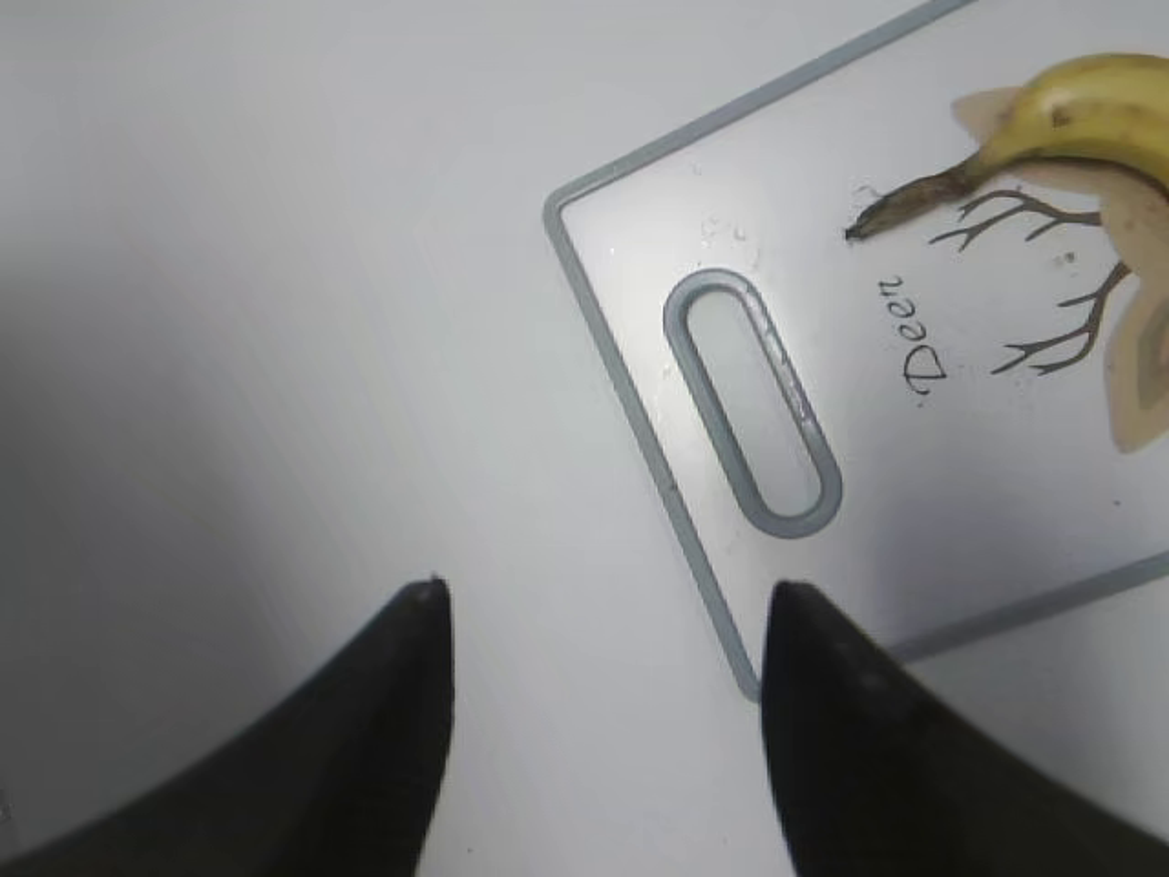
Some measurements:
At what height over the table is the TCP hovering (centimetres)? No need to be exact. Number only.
24
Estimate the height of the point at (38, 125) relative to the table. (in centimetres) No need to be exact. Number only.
0
